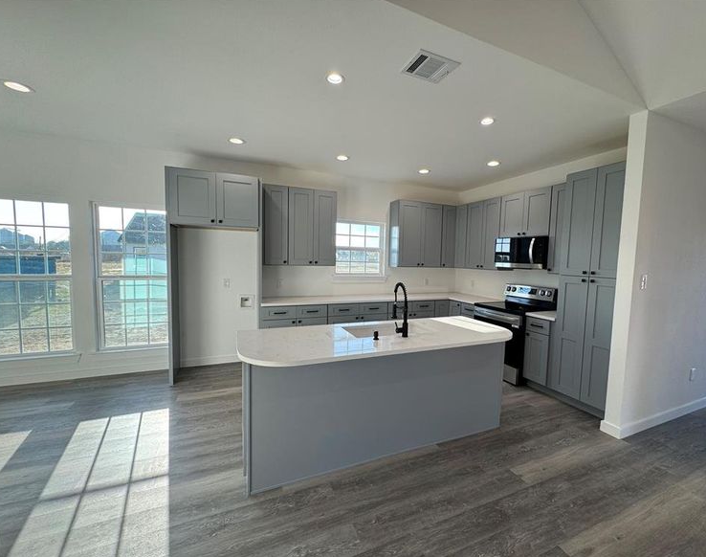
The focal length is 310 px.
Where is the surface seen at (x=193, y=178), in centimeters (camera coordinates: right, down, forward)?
(-182, -114, 353)

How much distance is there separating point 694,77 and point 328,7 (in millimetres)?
2544

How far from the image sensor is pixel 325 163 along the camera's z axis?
401cm

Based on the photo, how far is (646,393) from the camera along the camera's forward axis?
2775 mm

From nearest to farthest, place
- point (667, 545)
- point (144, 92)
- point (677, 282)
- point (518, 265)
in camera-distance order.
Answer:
point (667, 545), point (144, 92), point (677, 282), point (518, 265)

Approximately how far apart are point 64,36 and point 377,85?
189cm

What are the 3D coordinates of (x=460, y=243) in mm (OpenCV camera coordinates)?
(1760, -568, 5050)

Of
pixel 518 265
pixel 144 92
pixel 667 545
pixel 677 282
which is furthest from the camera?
pixel 518 265

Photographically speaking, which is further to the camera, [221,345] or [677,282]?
[221,345]

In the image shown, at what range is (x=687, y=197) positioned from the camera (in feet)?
9.00

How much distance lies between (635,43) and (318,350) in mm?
2954

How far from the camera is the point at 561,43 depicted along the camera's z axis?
6.44 feet

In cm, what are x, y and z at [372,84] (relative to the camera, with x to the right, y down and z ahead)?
(14, -136, 218)

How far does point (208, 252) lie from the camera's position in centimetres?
403

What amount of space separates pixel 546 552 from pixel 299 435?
4.84ft

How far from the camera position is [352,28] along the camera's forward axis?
65.7 inches

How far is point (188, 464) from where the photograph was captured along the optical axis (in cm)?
218

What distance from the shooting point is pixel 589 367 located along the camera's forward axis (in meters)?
3.00

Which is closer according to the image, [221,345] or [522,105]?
[522,105]

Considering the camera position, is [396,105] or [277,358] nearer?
[277,358]

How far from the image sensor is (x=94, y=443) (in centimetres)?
238

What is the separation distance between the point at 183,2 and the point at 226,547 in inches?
109

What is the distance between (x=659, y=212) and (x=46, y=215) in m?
6.05
